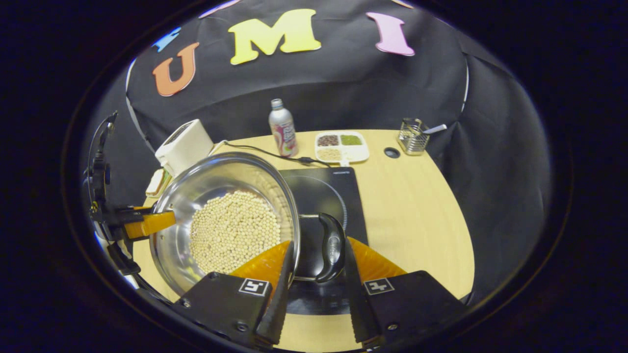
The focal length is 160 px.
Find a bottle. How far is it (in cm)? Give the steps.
Pixel: (283, 128)
Edges: (270, 131), (294, 125)
Size in the image = √((294 - 270)² + (131 - 125)²) = 25 px
Physical size ≈ 6.5 cm
Depth = focal length × physical size / size in the image = 160 × 6.5 / 25 = 41.6 cm
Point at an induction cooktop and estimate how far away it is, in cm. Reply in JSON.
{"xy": [326, 196], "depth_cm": 30.9}
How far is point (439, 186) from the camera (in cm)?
33.5
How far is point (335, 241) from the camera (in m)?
0.125
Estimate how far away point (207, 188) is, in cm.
22.6
